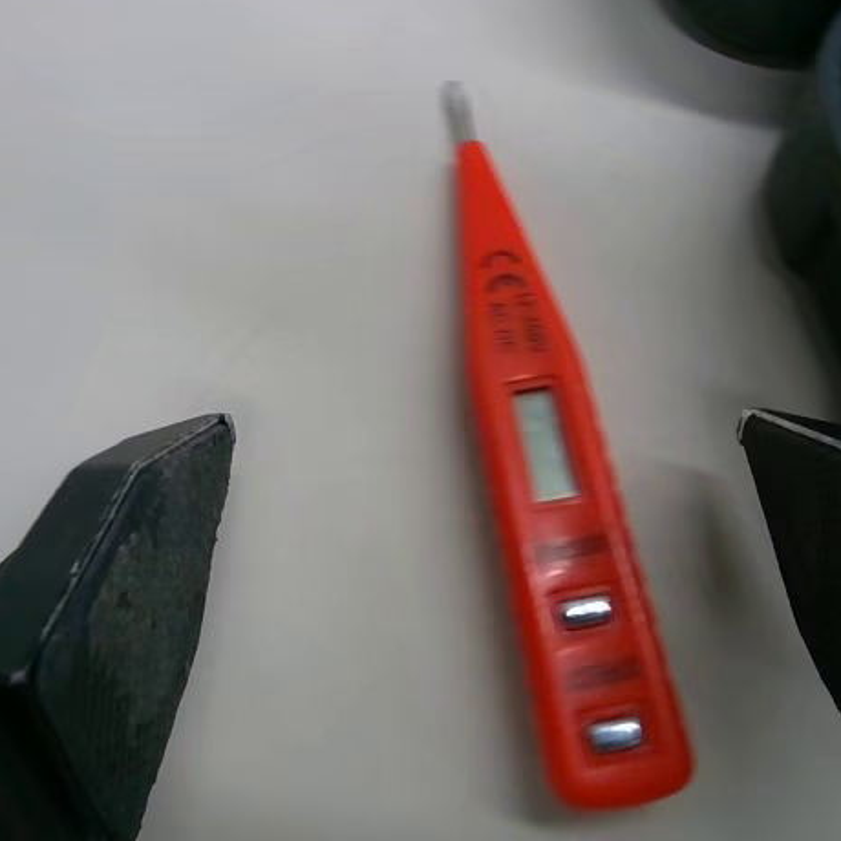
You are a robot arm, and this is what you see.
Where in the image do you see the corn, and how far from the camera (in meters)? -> Not in the image
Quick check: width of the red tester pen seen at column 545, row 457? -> Around 0.017 metres
